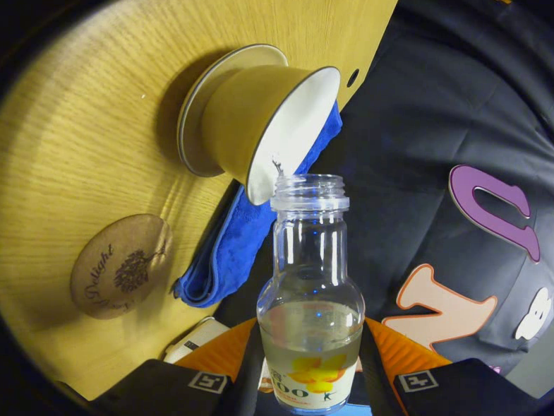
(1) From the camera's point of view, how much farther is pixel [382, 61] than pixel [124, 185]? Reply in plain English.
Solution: Close to 12.2 inches.
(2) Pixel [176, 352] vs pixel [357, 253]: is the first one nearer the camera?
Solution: yes
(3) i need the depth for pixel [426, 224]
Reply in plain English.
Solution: Roughly 17.0 inches from the viewpoint.
